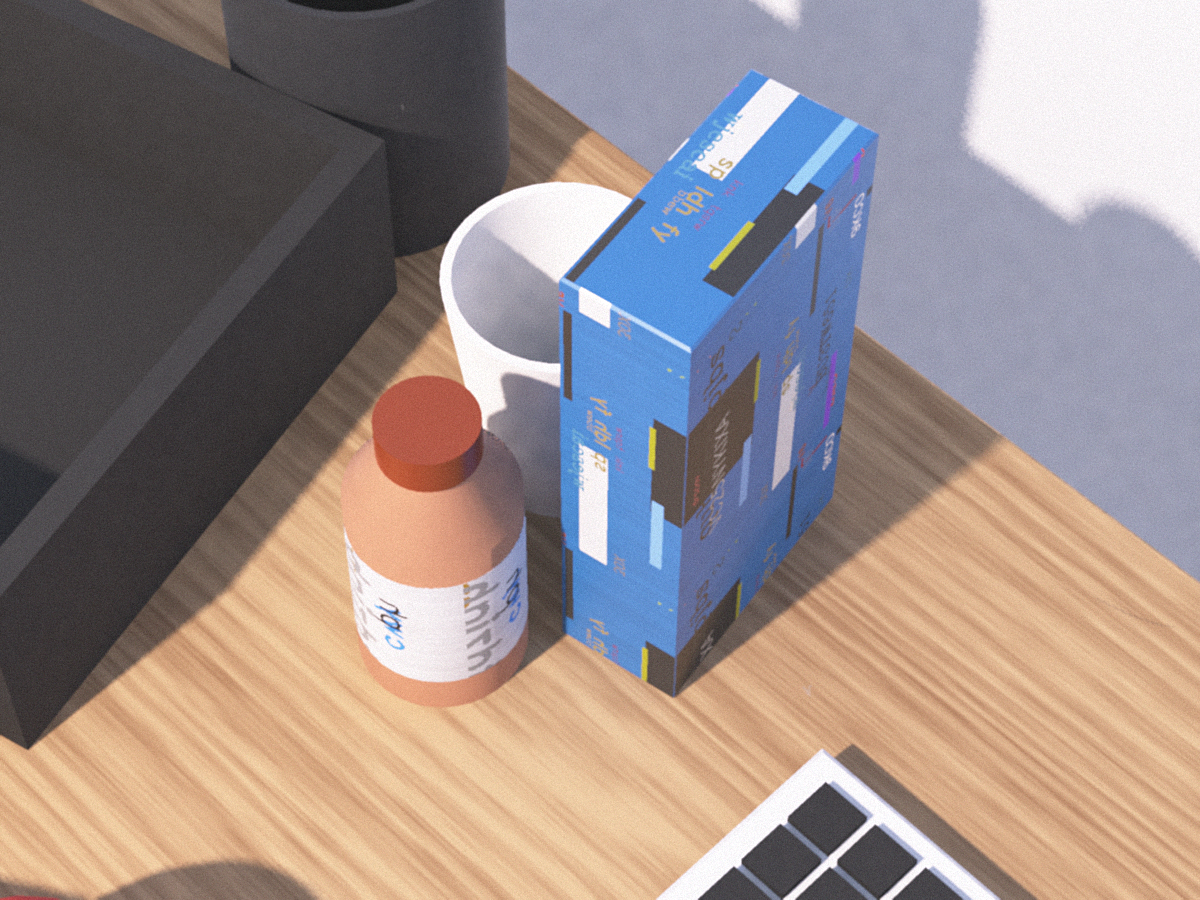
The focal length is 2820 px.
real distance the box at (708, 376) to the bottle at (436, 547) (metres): 0.100
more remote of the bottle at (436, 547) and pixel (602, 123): pixel (602, 123)
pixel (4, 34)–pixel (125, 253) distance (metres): 0.081
